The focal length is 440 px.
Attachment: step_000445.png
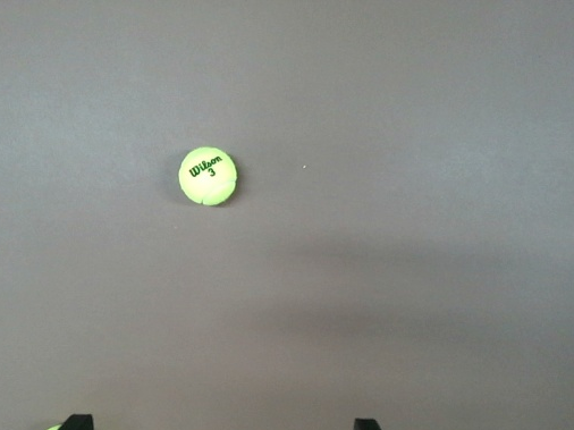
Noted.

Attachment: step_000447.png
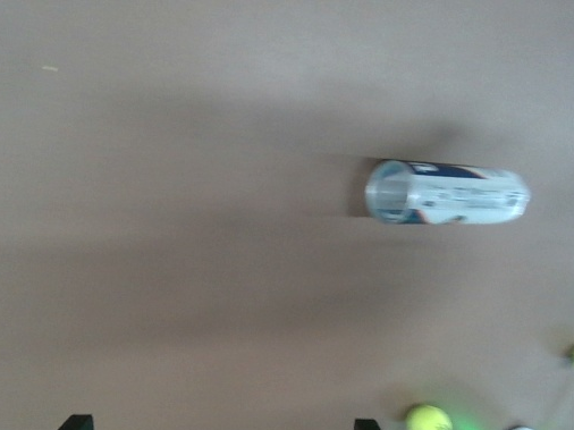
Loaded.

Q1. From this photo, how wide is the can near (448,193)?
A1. 0.072 m

